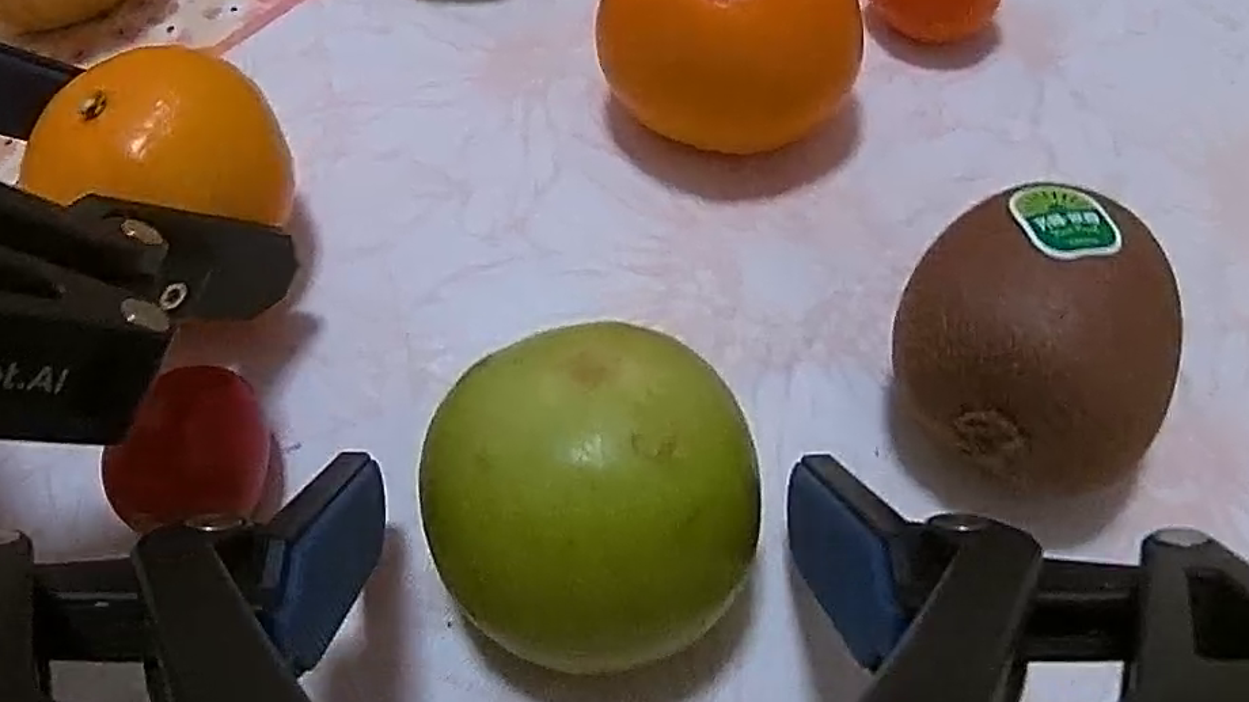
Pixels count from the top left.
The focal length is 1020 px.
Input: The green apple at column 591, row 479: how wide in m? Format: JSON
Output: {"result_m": 0.048}
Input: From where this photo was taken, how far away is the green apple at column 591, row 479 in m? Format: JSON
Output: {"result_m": 0.132}
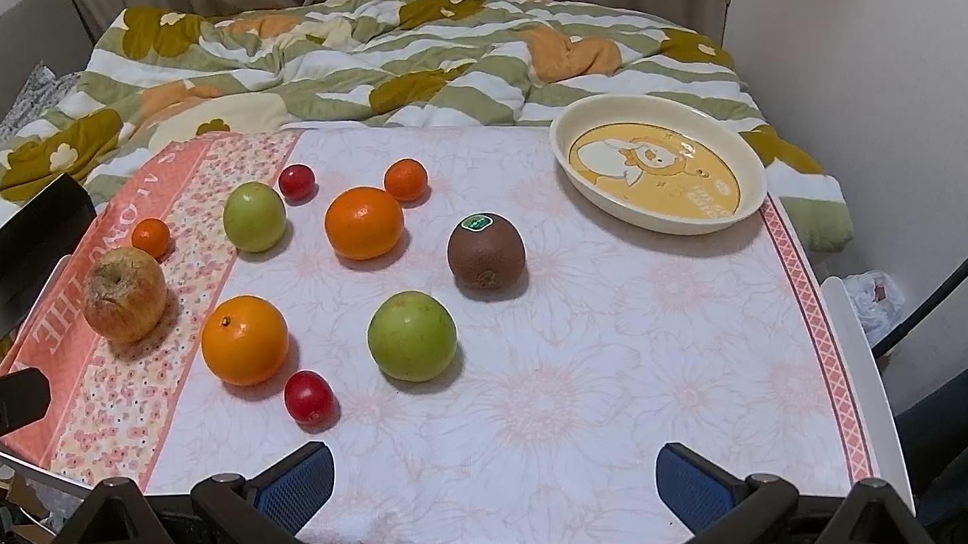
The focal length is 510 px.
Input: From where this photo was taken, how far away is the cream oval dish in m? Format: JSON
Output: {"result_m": 0.442}
